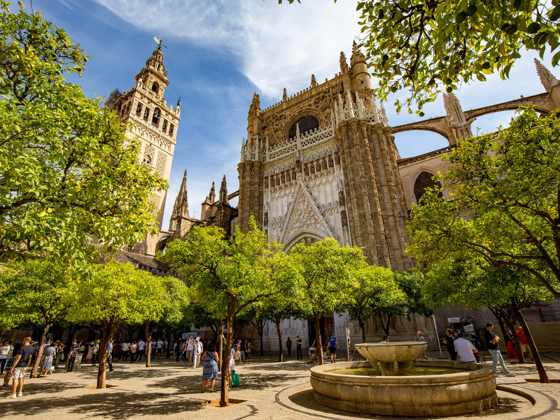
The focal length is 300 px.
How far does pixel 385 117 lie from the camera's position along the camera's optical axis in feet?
82.5

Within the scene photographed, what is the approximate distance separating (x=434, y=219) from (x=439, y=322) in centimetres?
1692

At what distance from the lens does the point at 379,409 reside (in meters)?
5.28

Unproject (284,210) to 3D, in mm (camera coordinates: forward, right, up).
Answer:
(25670, 433, -52)

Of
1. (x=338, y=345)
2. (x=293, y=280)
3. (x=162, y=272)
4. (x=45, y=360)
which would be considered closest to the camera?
(x=293, y=280)

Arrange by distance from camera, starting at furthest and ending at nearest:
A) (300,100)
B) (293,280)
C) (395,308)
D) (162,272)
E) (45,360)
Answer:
(162,272) > (300,100) > (395,308) > (45,360) > (293,280)

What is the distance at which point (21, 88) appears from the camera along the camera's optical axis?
19.3 ft

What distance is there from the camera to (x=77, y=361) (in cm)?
1608

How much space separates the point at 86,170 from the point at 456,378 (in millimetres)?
8396

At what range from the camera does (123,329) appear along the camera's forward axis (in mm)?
33890

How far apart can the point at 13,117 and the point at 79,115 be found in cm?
158

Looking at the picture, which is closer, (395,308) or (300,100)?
(395,308)

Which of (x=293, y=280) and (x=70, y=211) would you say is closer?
(x=70, y=211)

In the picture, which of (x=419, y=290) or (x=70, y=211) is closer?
(x=70, y=211)

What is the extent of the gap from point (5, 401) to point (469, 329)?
22.8 metres

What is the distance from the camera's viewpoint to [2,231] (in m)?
4.24

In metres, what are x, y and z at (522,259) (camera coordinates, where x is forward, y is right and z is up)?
(8.89, 7.34, -1.51)

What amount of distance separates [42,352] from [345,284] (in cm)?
1415

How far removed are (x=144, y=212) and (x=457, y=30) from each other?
6.17 m

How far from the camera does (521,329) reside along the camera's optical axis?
11.3 m

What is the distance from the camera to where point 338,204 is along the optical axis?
75.1ft

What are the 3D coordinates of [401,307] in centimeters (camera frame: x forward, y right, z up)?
(1597, 657, -530)

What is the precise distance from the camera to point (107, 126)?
22.9 feet
